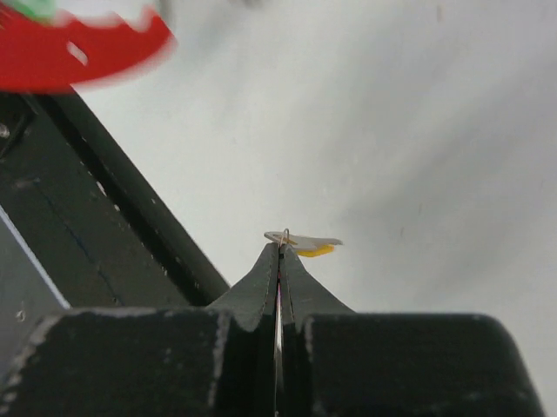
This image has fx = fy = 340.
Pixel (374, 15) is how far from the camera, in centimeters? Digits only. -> 22.3
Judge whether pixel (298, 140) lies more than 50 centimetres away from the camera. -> no
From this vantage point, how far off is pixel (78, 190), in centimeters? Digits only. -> 33.0
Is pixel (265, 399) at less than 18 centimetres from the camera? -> yes
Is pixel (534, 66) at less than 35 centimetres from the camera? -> yes
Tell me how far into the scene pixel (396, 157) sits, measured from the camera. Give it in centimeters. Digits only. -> 22.8
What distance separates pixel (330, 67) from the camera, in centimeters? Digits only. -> 23.6
